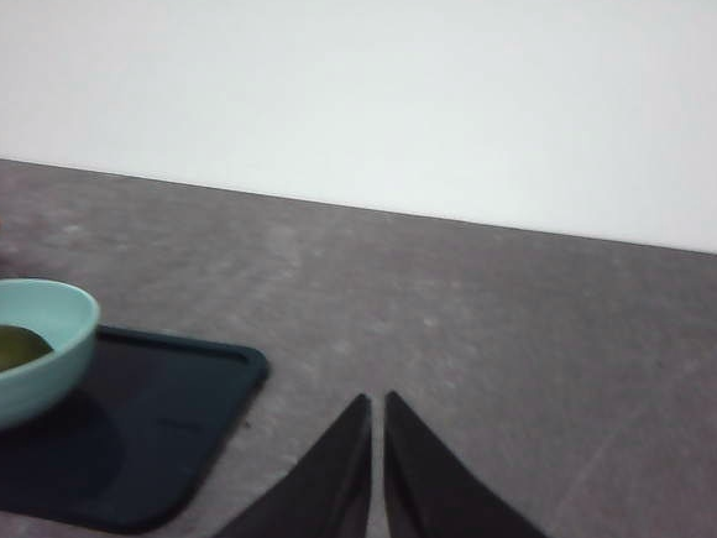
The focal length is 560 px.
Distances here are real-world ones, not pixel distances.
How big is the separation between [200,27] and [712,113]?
60.4cm

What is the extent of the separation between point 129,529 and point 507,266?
0.446 metres

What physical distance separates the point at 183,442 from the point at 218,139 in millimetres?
513

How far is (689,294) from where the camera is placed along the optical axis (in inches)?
22.22

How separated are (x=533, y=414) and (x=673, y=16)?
18.47 inches

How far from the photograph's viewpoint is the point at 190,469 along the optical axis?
310mm

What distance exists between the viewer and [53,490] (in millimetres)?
294

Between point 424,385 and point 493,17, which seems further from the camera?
point 493,17

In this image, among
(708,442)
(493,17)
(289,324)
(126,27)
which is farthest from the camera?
(126,27)

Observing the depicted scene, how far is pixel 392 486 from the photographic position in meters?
0.103

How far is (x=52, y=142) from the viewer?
81.5cm

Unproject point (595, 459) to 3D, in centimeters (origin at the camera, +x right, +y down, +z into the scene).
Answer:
(14.6, 11.8, 34.0)

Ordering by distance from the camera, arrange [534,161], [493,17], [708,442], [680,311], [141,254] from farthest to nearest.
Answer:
1. [534,161]
2. [493,17]
3. [141,254]
4. [680,311]
5. [708,442]

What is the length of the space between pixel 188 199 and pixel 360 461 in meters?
0.694

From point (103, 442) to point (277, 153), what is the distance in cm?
49.0

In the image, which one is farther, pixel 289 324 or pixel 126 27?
pixel 126 27

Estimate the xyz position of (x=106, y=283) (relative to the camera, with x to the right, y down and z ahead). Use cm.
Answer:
(-22.8, 1.4, 51.4)

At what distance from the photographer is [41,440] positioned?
32.8cm

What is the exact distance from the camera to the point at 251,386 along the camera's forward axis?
1.245ft

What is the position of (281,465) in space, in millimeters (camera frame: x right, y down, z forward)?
(-45, 114, 322)

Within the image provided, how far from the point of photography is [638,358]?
44.9 cm

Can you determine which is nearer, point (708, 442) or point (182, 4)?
point (708, 442)

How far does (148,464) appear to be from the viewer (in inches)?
12.37
